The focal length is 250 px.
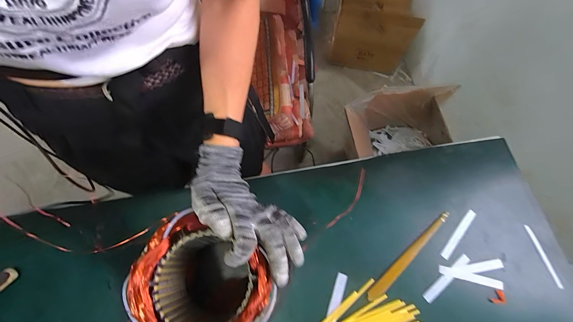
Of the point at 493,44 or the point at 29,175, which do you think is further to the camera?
the point at 29,175

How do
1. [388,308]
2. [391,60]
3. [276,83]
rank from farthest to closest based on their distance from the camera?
[391,60]
[276,83]
[388,308]

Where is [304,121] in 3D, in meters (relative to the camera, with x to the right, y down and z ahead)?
(0.055, -0.121, 0.768)

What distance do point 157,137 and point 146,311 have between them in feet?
0.78

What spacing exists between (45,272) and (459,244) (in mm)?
701

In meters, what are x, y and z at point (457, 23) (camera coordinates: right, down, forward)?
(0.750, -0.605, 1.116)

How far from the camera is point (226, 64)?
0.31m

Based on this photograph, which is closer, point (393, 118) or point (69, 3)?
point (69, 3)

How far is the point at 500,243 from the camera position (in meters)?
0.46

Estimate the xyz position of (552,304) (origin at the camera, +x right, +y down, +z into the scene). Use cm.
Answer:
(45.7, 24.6, 43.7)

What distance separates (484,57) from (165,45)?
1.24 metres

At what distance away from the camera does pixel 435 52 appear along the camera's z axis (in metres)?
1.23

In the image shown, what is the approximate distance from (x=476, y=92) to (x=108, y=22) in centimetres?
134.6

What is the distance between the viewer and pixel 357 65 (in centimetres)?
134.2

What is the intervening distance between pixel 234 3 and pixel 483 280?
56.8 cm

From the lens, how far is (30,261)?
41.4 cm

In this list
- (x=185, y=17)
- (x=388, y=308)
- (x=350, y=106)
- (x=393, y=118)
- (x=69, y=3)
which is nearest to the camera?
(x=69, y=3)

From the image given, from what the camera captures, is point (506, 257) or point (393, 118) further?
point (393, 118)

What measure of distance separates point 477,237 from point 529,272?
0.10 metres

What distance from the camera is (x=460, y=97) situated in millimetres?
1172

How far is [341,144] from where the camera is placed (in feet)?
4.13

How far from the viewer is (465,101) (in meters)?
1.16

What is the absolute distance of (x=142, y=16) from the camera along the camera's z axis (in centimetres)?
20.9
